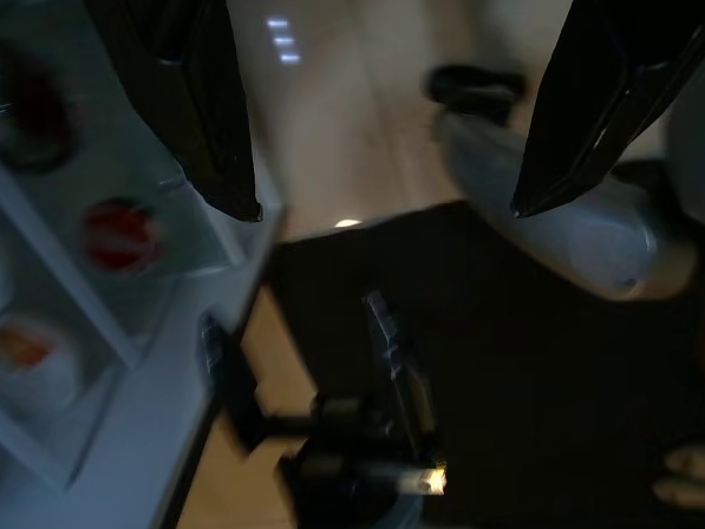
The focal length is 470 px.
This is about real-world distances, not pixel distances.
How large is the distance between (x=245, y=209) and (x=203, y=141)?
0.030 meters

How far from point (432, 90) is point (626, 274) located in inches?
20.50

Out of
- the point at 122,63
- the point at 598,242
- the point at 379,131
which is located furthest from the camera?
the point at 379,131

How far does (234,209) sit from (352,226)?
0.755m

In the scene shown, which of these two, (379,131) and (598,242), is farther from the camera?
(379,131)

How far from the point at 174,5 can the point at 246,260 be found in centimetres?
67.7

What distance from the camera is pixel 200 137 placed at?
0.249 feet

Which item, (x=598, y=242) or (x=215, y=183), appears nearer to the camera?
(x=215, y=183)

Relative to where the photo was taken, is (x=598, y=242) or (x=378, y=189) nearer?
(x=598, y=242)

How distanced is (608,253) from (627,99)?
26.2 centimetres

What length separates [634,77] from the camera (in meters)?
0.071

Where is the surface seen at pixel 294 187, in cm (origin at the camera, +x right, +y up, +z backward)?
(-10.4, 13.8, -83.4)

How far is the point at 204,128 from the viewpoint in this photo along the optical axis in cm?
7.4

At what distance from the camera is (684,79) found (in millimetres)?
71

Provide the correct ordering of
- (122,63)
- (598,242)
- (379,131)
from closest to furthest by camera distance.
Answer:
1. (122,63)
2. (598,242)
3. (379,131)

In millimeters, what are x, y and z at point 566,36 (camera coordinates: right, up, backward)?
(39, 41, -85)

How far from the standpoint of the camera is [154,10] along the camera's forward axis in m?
0.063

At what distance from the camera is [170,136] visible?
0.256ft

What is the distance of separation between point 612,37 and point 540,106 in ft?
0.086

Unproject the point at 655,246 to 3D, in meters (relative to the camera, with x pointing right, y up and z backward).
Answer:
(0.182, 0.011, -0.282)

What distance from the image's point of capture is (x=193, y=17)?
0.214 ft

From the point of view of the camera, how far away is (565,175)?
0.091 meters

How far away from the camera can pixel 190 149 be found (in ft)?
0.258
